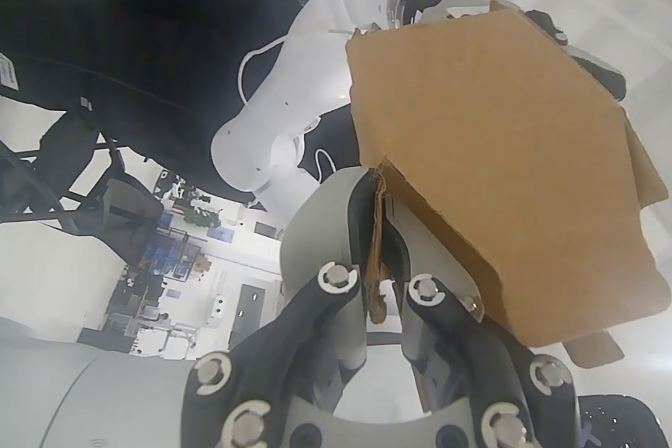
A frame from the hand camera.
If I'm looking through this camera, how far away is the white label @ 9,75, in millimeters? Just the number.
499
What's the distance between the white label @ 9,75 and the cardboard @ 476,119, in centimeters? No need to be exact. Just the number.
75
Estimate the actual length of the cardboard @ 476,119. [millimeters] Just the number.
134
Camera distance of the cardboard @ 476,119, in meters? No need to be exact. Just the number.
0.12
